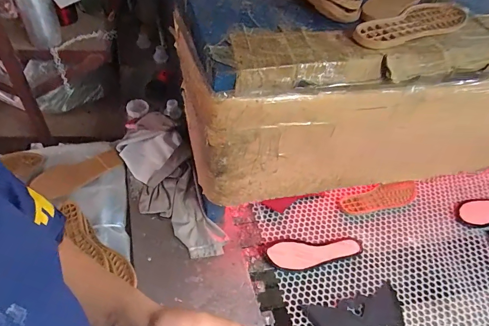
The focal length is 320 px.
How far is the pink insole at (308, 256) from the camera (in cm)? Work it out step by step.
Endpoints: (265, 254), (362, 251)
Physical size ~ 22.5 cm
Apparent size = sqrt((362 - 265)**2 + (254 - 251)**2) = 97 px
Depth = focal length * physical size / apparent size = 320 * 22.5 / 97 = 74.2 cm
